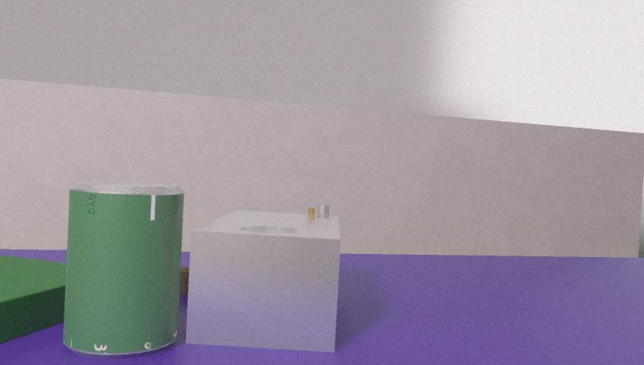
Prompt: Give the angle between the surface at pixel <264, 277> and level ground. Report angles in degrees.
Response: 90 deg

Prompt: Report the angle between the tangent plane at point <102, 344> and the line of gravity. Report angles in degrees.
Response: 0 deg

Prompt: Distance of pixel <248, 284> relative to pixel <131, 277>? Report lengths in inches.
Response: 3.2 inches

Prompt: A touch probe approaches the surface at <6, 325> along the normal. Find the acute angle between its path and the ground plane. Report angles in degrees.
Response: 0 deg

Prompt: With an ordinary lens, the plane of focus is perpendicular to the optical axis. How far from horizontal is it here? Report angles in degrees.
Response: 88 deg

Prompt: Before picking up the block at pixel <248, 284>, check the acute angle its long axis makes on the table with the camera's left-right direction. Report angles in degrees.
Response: 89 deg

